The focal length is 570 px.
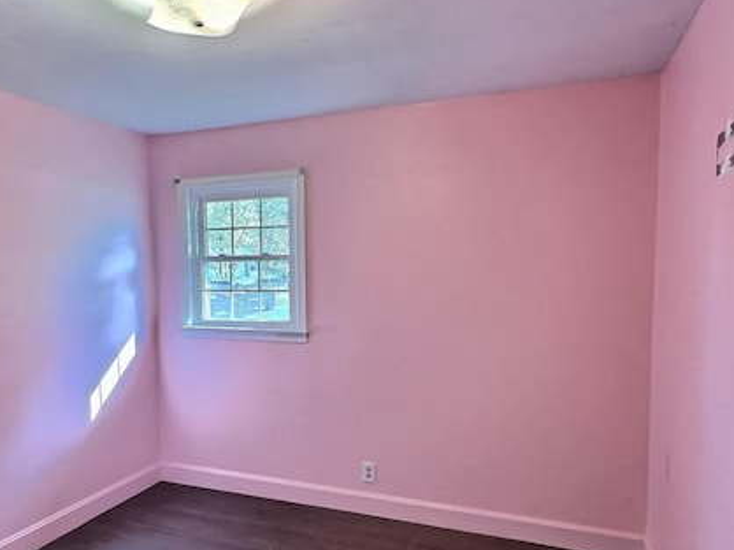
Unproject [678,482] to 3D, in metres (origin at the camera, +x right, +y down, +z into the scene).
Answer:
(1.17, 0.79, 2.29)

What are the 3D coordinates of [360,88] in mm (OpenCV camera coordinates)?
(-46, -929, 2968)

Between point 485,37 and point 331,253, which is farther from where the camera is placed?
point 331,253

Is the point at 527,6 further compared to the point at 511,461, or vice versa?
the point at 511,461

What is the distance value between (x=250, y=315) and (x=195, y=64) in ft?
5.49

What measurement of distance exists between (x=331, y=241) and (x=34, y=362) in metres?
1.79

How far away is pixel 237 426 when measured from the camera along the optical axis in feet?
12.0

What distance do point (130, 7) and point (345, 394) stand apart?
2.34 meters

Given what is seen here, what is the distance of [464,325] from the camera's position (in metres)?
3.24

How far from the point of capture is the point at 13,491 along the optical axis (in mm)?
2658

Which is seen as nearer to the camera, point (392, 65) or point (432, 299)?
point (392, 65)

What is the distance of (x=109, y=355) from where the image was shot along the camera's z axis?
337cm

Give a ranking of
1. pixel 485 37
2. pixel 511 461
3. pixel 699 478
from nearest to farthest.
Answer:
pixel 699 478 → pixel 485 37 → pixel 511 461

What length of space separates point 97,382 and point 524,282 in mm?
2529

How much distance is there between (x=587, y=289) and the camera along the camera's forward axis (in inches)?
121

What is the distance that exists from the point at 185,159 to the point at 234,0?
2.14 m

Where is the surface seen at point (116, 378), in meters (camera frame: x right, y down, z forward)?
(-1.60, 0.66, 3.44)

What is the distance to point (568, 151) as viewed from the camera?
308 cm

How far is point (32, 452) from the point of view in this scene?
278cm

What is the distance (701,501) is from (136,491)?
3151 millimetres

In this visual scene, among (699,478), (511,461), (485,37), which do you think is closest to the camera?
(699,478)

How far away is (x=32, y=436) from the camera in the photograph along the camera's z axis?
9.14ft

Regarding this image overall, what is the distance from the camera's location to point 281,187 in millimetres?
3540
